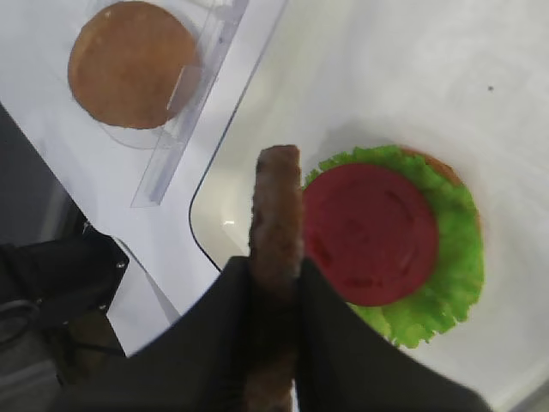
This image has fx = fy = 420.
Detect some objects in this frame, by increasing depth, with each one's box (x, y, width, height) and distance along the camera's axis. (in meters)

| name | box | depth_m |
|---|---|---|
| green lettuce leaf | [305, 146, 179, 202] | 0.218 |
| white cutting board | [191, 0, 358, 411] | 0.227 |
| red round slice | [304, 164, 134, 142] | 0.236 |
| brown round patty | [69, 1, 130, 128] | 0.289 |
| clear plastic holder | [131, 0, 117, 207] | 0.324 |

